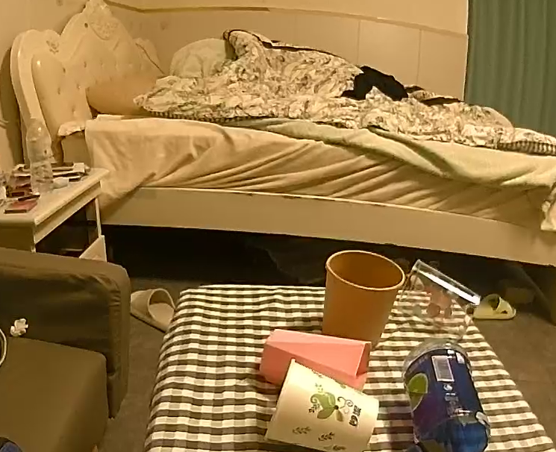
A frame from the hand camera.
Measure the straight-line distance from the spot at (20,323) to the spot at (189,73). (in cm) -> 139.0 cm
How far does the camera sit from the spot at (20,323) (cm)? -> 79.4 cm
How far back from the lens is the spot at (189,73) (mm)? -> 1886 mm
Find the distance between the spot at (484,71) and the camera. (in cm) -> 276.0 cm
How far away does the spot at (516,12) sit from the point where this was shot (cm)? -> 260.5 cm
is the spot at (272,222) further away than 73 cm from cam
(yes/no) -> Yes
